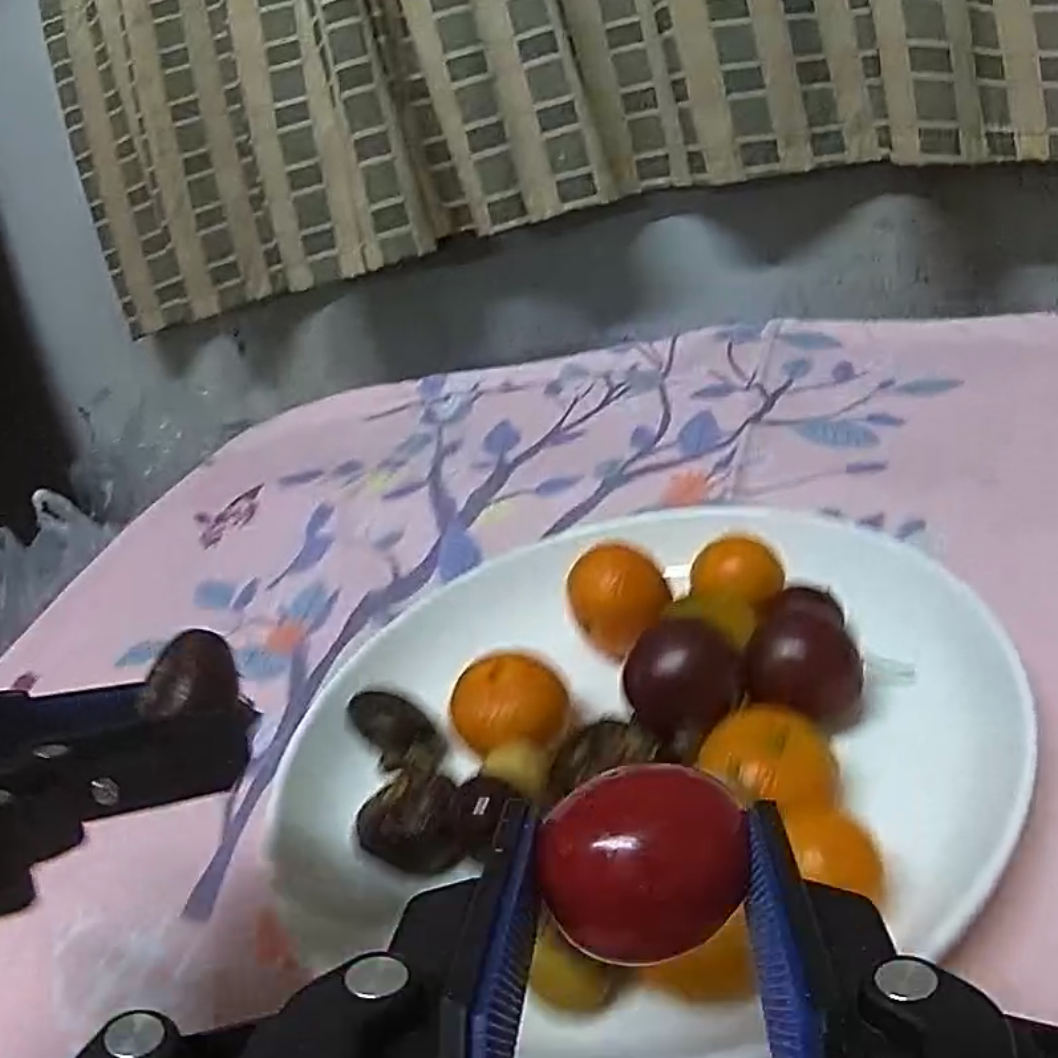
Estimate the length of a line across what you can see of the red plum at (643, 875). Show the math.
Physical size ≈ 3.1 cm
Edge pixels: (643, 763), (643, 969)
Size in pixels = 969 - 763 = 206 px
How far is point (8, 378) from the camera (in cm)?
118.7
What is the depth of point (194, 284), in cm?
98.4
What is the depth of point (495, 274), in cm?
102.2
